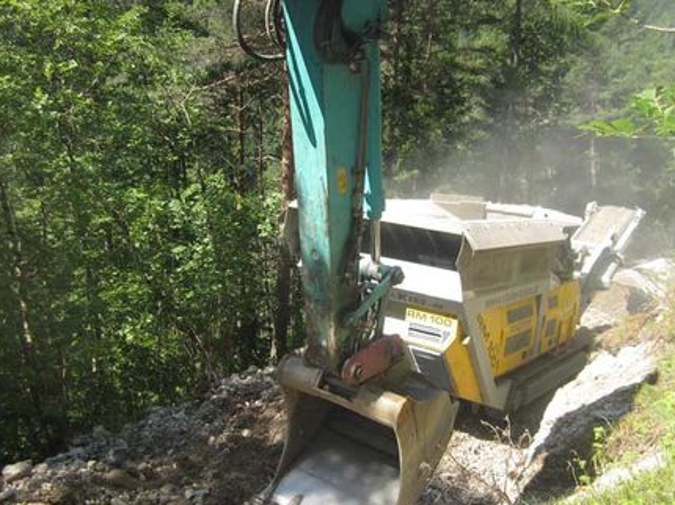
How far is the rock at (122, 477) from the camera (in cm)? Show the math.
Opposite edges: (102, 479), (137, 479)
Actual size ≈ 26.5 cm
Apparent size = 137 - 102 = 35 px
Focal length ≈ 670 px
Distance from the camera = focal length × actual size / apparent size = 670 × 26.5 / 35 = 507.3 cm
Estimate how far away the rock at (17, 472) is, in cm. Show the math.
Opposite edges: (1, 476), (32, 465)
Actual size ≈ 24.3 cm
Apparent size = √((32 - 1)² + (476 - 465)²) = 33 px
Distance from the camera = focal length × actual size / apparent size = 670 × 24.3 / 33 = 493.4 cm
